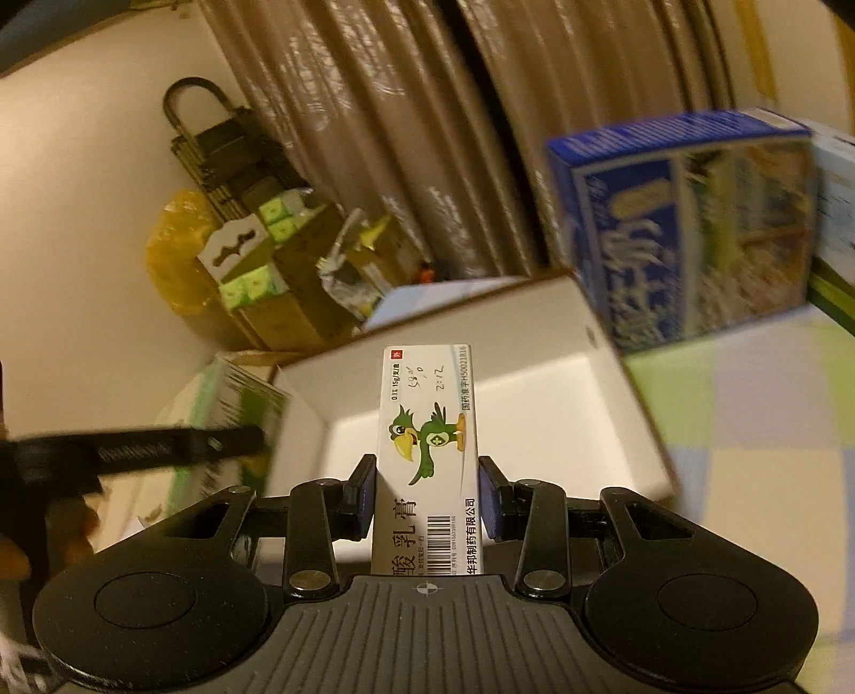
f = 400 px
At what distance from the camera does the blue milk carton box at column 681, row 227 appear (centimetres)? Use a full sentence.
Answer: In camera coordinates, the blue milk carton box at column 681, row 227 has a depth of 28.7 centimetres.
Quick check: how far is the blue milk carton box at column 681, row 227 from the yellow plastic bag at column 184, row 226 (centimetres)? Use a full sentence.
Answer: In the real scene, the blue milk carton box at column 681, row 227 and the yellow plastic bag at column 184, row 226 are separated by 154.6 centimetres, point to point.
